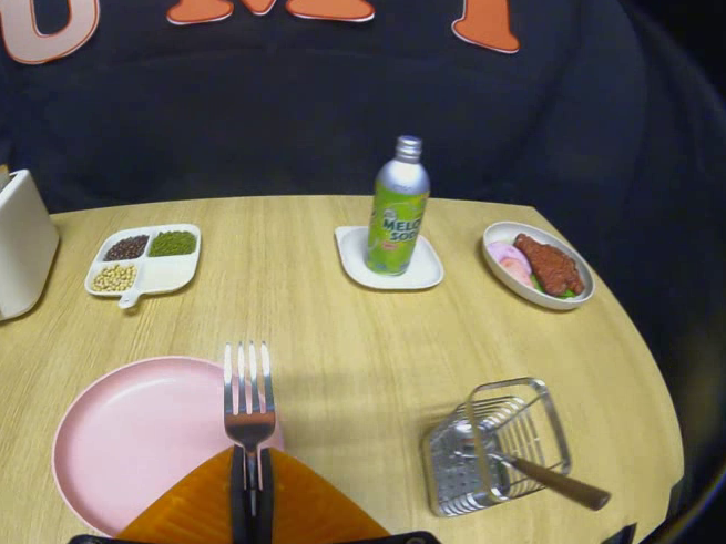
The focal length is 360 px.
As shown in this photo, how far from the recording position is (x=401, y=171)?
1.255ft

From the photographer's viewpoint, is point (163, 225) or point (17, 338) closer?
point (17, 338)

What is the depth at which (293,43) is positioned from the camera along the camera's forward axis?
49.9cm

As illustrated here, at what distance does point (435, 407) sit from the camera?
324 millimetres

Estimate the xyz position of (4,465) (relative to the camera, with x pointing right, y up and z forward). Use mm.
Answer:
(-307, -204, 157)

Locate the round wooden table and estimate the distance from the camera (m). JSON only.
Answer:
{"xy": [312, 331], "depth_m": 0.384}

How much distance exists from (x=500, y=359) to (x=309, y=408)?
0.22m

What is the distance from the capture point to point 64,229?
1.615ft

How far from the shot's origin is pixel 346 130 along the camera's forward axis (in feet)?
2.07

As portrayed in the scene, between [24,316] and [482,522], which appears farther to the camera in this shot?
[24,316]

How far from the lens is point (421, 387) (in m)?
0.34

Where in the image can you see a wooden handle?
(560, 485)

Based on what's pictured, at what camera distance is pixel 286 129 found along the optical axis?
24.09 inches

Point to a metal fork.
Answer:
(249,400)

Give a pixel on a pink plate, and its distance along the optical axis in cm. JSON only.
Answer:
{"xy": [132, 439], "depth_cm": 23.1}

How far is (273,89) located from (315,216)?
277 mm

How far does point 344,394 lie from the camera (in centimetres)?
32.2

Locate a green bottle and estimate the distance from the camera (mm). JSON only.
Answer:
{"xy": [398, 208], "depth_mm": 401}

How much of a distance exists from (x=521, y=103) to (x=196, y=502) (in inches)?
33.11

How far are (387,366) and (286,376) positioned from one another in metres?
0.10

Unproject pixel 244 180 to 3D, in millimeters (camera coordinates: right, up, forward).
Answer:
(-222, 212, 667)

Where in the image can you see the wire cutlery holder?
[496, 444]
